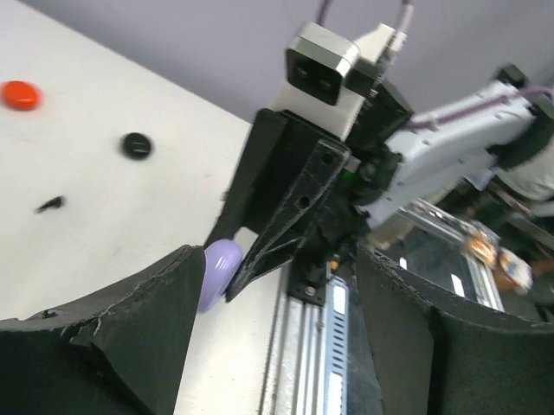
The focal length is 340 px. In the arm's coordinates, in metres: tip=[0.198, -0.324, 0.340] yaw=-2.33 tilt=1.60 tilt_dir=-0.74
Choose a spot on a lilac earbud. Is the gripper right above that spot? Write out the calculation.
Lilac earbud: pixel (223, 254)
Spot straight below the gripper: (147, 402)
Error right in the image ≈ -0.008 m (measured in the arm's xy plane; from this camera angle, the point appears right of the landing spot)
Error up in the image ≈ 0.031 m
Image right, in the arm's axes = (cos(yaw), sin(yaw)) = (cos(-2.33), sin(-2.33)) = (-0.688, -0.725)
Image up, in the arm's axes = (-sin(yaw), cos(yaw)) = (0.725, -0.688)
Move = error right × image right + error up × image up = -0.008 × (-0.688, -0.725) + 0.031 × (0.725, -0.688) = (0.028, -0.016) m
Target = tip + move = (0.198, -0.324) + (0.028, -0.016) = (0.226, -0.340) m
Length of the move = √(0.028² + (-0.016)²) = 0.032 m
Lined up (within 0.02 m)? 0.032 ≥ 0.02, so no
